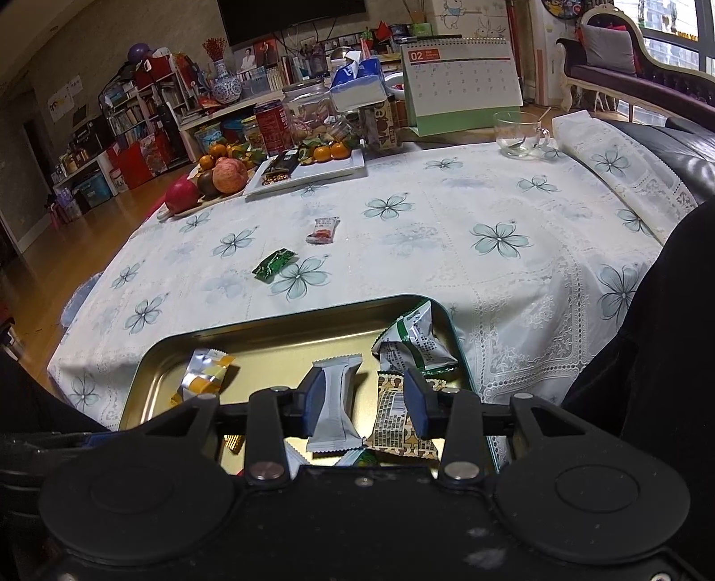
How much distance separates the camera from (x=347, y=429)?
0.229 m

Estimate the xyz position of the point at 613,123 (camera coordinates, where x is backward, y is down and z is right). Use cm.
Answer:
(-48.6, -35.6, 51.8)

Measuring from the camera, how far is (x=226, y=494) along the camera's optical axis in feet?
0.152

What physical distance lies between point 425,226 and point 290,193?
304 millimetres

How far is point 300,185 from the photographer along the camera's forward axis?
2.081ft

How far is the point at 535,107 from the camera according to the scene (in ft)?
6.853

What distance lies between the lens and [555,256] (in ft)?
1.094

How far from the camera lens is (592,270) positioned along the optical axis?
30.9 centimetres

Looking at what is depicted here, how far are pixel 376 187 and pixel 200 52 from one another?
300.8 centimetres

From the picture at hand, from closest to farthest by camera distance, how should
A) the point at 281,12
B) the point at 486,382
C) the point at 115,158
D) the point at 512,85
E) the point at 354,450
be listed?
1. the point at 354,450
2. the point at 486,382
3. the point at 512,85
4. the point at 281,12
5. the point at 115,158

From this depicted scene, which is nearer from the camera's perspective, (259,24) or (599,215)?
(599,215)

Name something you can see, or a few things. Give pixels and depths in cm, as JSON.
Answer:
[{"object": "patterned snack", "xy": [396, 413], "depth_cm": 22.8}]

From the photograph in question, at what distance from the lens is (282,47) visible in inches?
92.17

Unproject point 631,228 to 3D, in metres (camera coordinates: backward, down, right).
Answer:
(-0.364, -0.095, 0.383)

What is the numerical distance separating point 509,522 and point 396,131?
730 millimetres

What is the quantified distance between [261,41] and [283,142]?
2.472 metres

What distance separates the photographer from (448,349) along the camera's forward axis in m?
0.272

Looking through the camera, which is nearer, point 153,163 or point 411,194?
point 411,194
